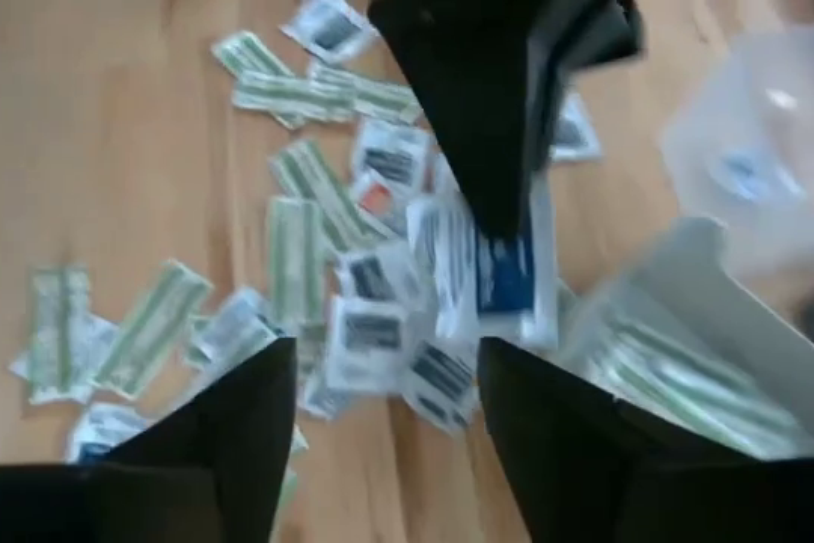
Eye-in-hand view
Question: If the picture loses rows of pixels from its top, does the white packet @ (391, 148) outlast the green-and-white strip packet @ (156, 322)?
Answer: no

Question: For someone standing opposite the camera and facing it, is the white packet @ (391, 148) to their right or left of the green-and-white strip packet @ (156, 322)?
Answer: left

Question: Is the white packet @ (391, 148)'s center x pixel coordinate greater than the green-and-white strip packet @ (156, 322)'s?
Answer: yes

